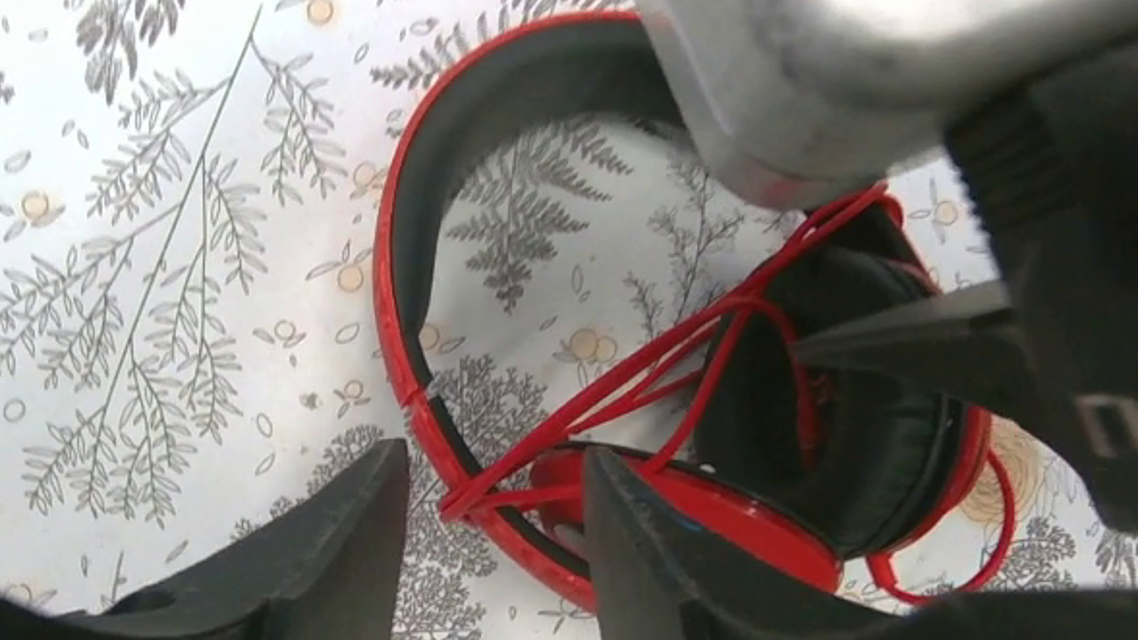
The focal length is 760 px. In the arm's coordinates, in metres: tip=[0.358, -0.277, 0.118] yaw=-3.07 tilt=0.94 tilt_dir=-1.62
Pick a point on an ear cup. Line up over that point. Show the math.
Ear cup: at (870, 488)
Going straight down, the gripper lands at: (470, 429)
Offset right in the image ≈ 0.097 m
Offset up in the image ≈ -0.014 m
Image right, in the arm's axes = (cos(yaw), sin(yaw)) = (cos(-3.07), sin(-3.07)) = (-0.997, -0.072)
Image up, in the arm's axes = (-sin(yaw), cos(yaw)) = (0.072, -0.997)
Move = offset right * image right + offset up * image up = 0.097 * (-0.997, -0.072) + (-0.014) * (0.072, -0.997) = (-0.098, 0.007) m
Target = tip + move = (0.358, -0.277) + (-0.098, 0.007) = (0.260, -0.270) m
Length of the move = sqrt((-0.098)^2 + 0.007^2) = 0.098 m
Lined up before the move (within 0.02 m)? 0.098 >= 0.02, so no
